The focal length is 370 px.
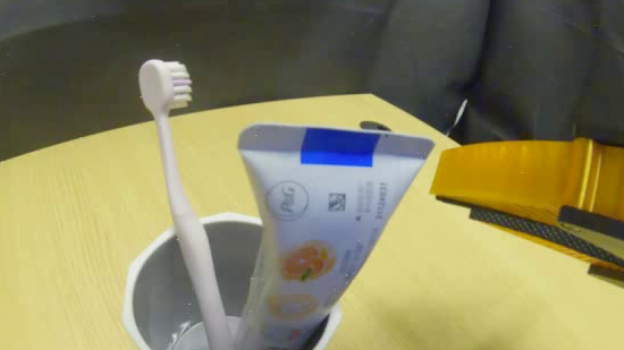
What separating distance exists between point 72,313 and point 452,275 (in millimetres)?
366

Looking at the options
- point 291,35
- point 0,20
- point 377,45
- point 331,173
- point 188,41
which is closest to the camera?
point 331,173

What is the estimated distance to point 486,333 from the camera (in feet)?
0.957

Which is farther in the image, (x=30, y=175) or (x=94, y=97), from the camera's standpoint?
(x=94, y=97)

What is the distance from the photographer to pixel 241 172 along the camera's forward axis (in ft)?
1.384

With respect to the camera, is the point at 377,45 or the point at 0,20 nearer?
the point at 0,20

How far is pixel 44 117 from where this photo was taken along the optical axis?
0.385 meters

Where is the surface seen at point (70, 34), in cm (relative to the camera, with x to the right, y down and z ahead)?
(-28.7, -23.3, 36.0)

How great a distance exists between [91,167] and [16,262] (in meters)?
0.176

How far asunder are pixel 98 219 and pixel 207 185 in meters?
0.128

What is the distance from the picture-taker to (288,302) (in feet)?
0.320

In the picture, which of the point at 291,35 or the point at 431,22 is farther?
the point at 431,22

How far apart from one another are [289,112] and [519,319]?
1.524 feet

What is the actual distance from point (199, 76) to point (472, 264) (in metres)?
0.456

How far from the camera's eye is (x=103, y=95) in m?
0.426

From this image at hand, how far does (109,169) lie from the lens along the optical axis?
15.27 inches

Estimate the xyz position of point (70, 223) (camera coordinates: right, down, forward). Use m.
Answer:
(-0.241, 0.046, 0.300)

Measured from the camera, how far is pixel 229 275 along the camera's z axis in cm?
14.8

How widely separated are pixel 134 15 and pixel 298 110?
308 mm

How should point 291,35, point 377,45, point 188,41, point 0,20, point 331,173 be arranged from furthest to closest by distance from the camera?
point 377,45 → point 291,35 → point 188,41 → point 0,20 → point 331,173

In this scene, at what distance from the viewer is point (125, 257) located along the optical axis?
0.280m

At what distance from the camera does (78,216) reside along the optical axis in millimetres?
310

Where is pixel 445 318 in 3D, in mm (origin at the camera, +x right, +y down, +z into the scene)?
(133, 142, 298)
